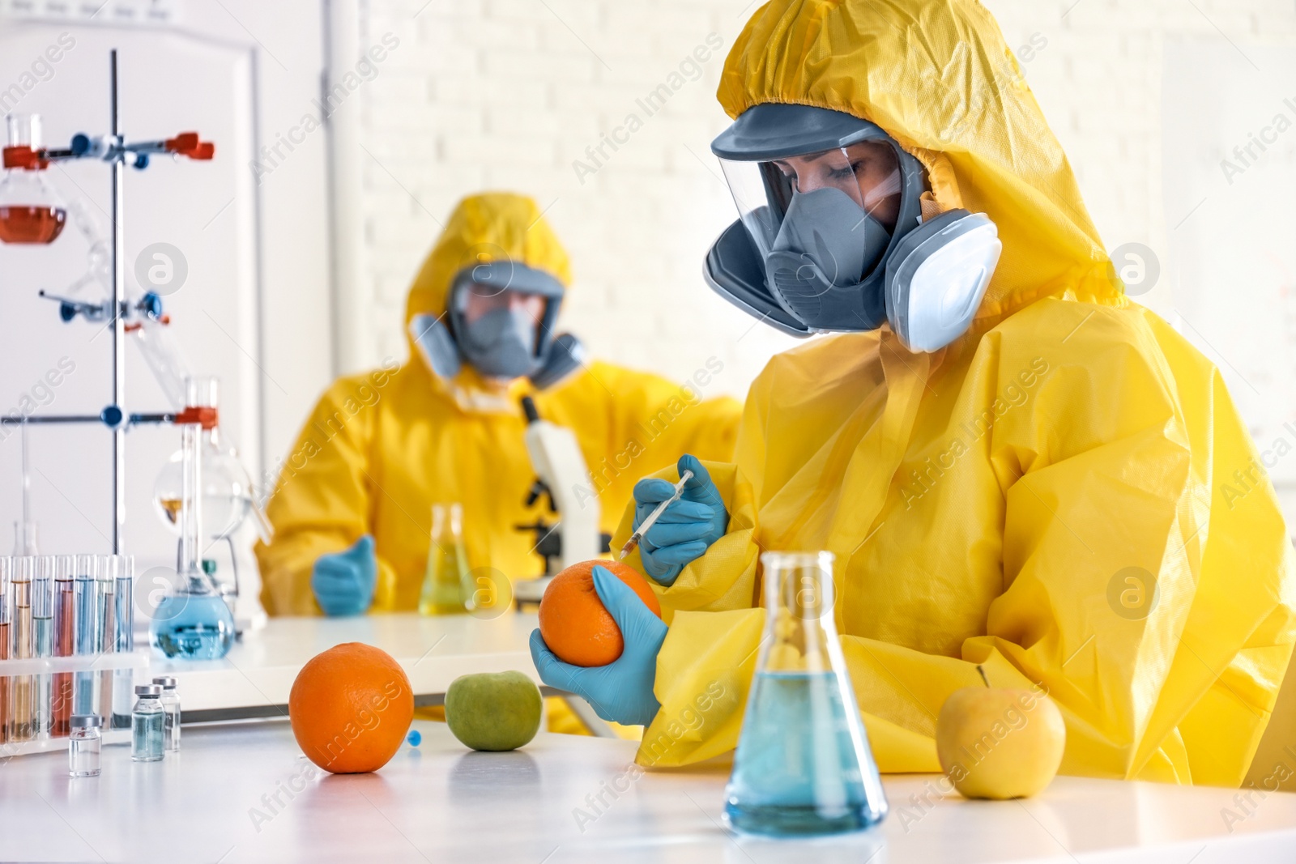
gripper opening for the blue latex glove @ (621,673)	0.10 m
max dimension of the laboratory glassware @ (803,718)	0.18 m
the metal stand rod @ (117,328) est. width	0.01 m
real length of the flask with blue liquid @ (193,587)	0.28 m
